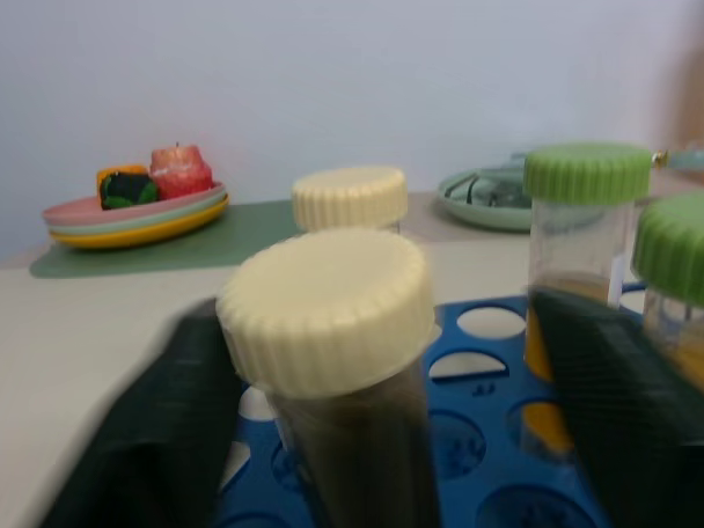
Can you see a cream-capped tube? Yes.
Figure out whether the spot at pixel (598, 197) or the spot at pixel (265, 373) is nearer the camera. spot at pixel (265, 373)
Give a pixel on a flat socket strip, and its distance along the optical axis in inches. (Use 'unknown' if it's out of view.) unknown
